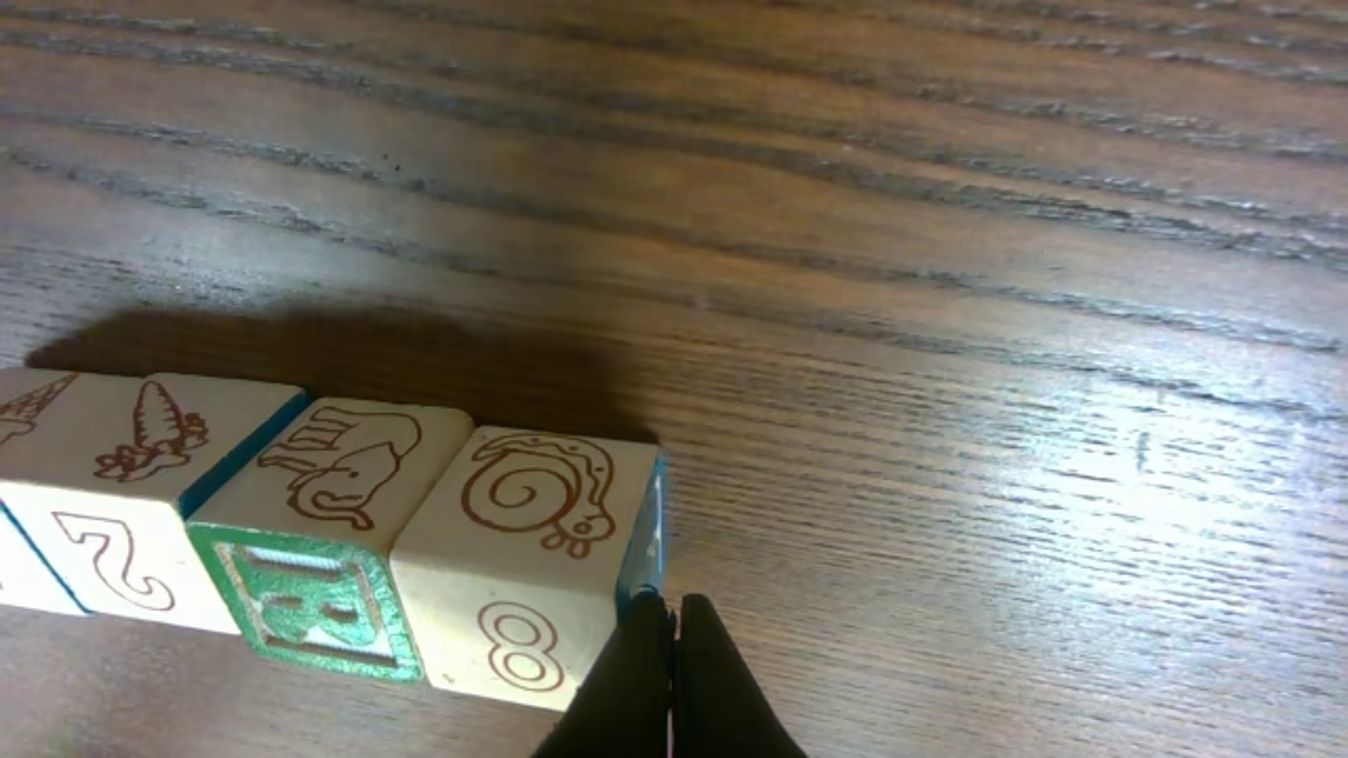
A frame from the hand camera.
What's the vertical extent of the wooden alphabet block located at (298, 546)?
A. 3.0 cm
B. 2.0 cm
A
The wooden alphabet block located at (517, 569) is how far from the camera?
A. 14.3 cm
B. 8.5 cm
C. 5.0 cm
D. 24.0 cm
B
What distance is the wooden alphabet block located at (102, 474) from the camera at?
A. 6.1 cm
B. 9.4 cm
B
